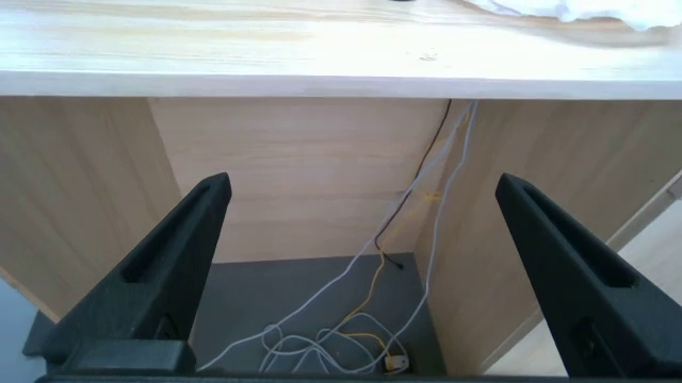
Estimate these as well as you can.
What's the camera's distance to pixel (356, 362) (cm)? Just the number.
103.2
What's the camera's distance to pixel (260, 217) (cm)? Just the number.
106.4
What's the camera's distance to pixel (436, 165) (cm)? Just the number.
96.8
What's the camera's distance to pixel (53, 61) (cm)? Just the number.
24.6
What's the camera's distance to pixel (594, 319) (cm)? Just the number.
8.3
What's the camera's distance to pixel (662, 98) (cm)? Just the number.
30.2
